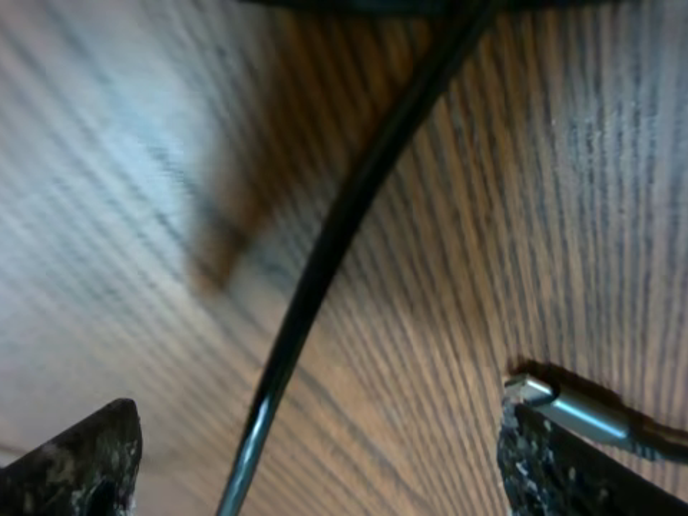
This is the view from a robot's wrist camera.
further back: the surface at (32, 112) or the surface at (360, 306): the surface at (360, 306)
